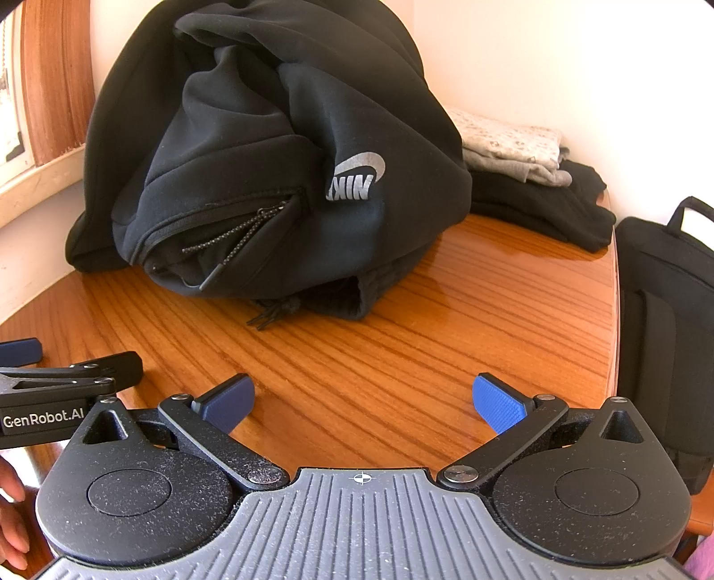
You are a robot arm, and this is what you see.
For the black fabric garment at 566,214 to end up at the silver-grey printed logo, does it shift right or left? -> left
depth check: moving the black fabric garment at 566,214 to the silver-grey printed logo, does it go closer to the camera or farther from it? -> closer
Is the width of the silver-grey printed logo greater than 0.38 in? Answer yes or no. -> yes
